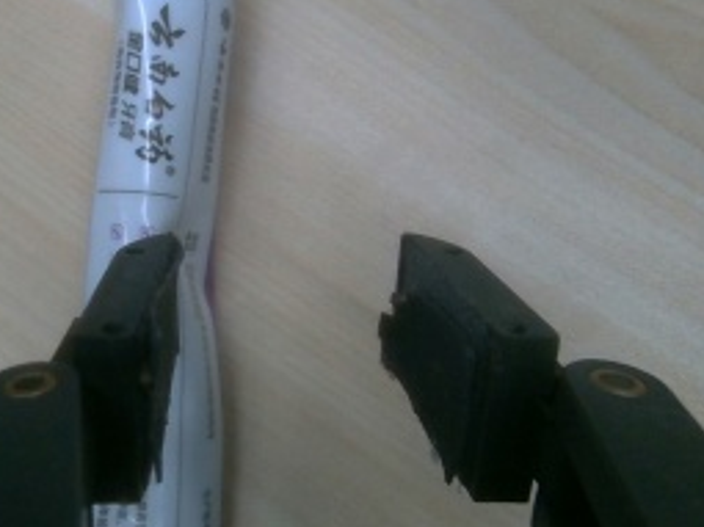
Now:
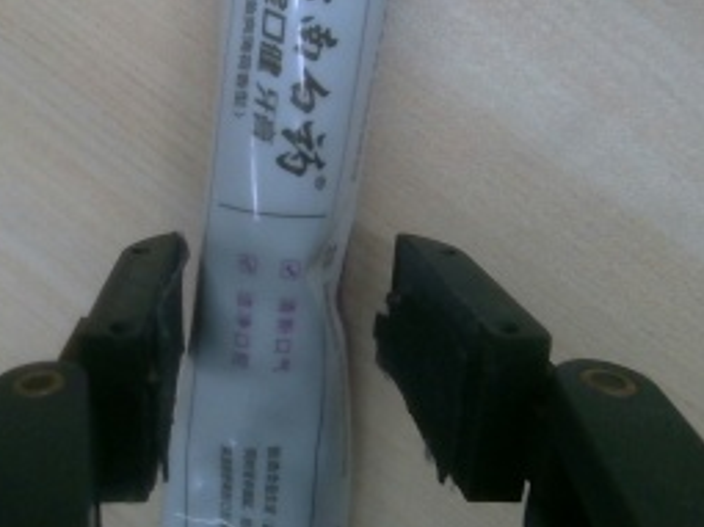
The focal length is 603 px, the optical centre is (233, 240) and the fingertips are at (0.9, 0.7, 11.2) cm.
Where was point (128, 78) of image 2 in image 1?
[55, 135]
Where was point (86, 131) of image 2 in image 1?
[21, 175]
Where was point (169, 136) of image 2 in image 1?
[86, 177]
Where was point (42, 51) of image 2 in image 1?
out of view
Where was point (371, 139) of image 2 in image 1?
[229, 164]
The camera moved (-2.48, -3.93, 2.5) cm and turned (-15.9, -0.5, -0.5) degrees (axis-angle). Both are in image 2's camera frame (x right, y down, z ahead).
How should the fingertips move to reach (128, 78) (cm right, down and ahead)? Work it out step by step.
In image 1: (55, 135)
Lens distortion: small
Without the rotation = (55, 135) rotated by (15.9, 0.5, 0.5) degrees = (46, -52)
Parallax in y = -52 - 78 = -130 px
Pixels from centre = -52 - 240 = -292 px
Depth = (focal length * move down - pixels from centre * move ahead) / parallax = (603 * (-3.93) - (-292) * 2.5) / (-130) = (-2369.79 - (-730)) / (-130) = -1639.79 / (-130) = 12.6 cm
Right of the camera = (x - centre x) * depth / focal length = (128 - 233) * 12.6 / 603 = -2.2 cm
Down from the camera = (y - centre y) * depth / focal length = (78 - 240) * 12.6 / 603 = -3.4 cm
From the fingertips = (right, down, depth) - fingertips = (-2.2, -3.4, 12.6) - (0.9, 0.7, 11.2) = (-3.1, -4.1, 1.4) cm
If I closed now, would that point be between the fingertips? no
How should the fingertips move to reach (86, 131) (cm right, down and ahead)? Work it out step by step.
In image 1: (21, 175)
Lens distortion: small
Without the rotation = (21, 175) rotated by (15.9, 0.5, 0.5) degrees = (13, -6)
Parallax in y = -6 - 131 = -137 px
Pixels from centre = -6 - 240 = -246 px
Depth = (focal length * move down - pixels from centre * move ahead) / parallax = (603 * (-3.93) - (-246) * 2.5) / (-137) = (-2369.79 - (-615)) / (-137) = -1754.79 / (-137) = 12.8 cm
Right of the camera = (x - centre x) * depth / focal length = (86 - 233) * 12.8 / 603 = -3.1 cm
Down from the camera = (y - centre y) * depth / focal length = (131 - 240) * 12.8 / 603 = -2.3 cm
From the fingertips = (right, down, depth) - fingertips = (-3.1, -2.3, 12.8) - (0.9, 0.7, 11.2) = (-4.0, -3.0, 1.6) cm
If I closed now, would that point be between the fingertips? no
